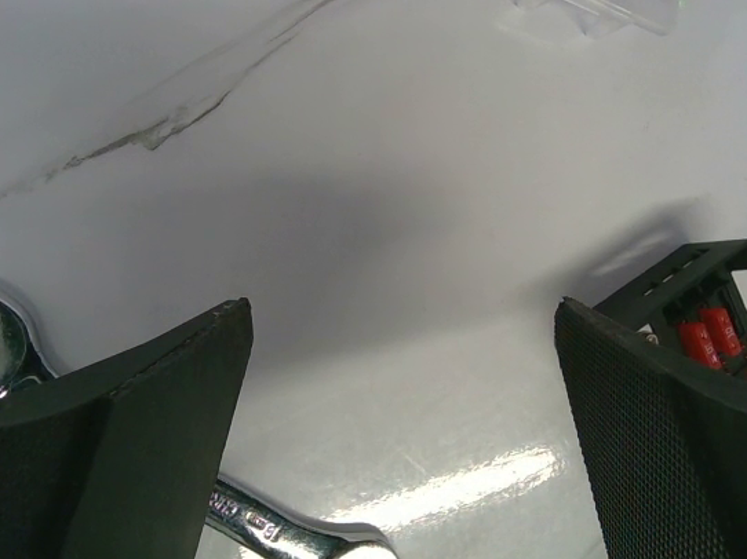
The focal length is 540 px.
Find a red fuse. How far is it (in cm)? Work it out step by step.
Location: (715, 318)
Edges: (711, 309), (734, 356)
Apparent size = √((734 − 711)² + (356 − 309)²) = 52 px
Physical size ≈ 2.0 cm
Distance = focal length × physical size / apparent size = 540 × 2.0 / 52 = 20.8 cm
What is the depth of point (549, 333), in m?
0.215
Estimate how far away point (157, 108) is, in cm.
17.2
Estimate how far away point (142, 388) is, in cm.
9.1
